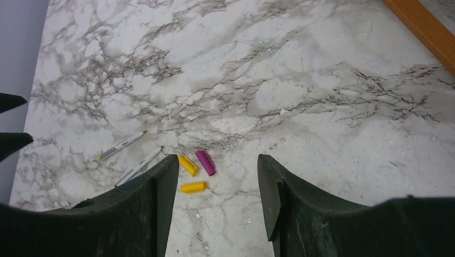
From the jaws, the yellow cap near <185, 161> is off to the left as seen in the photo.
As seen in the photo, from the magenta cap near <203, 156> the gripper is off to the right.
